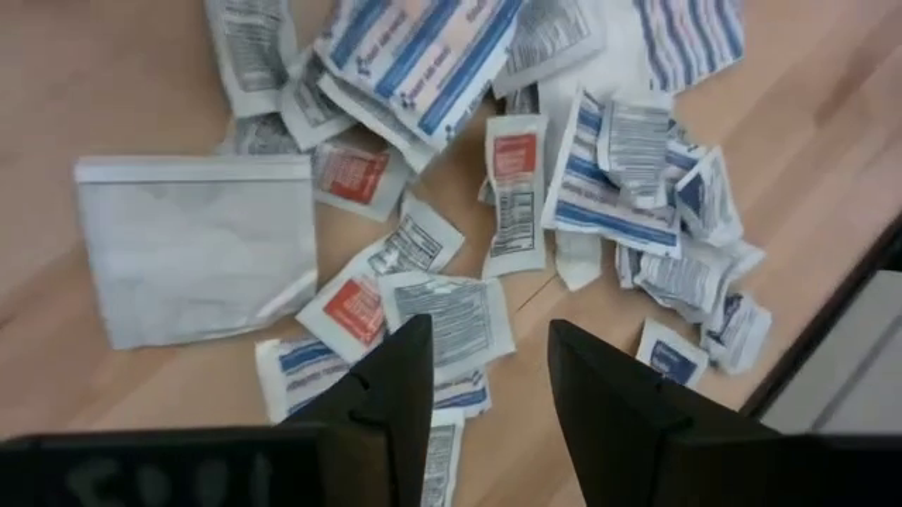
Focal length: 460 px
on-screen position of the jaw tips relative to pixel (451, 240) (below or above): below
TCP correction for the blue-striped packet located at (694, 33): 0.101 m to the right; 0.082 m up
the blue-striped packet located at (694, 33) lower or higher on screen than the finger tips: higher
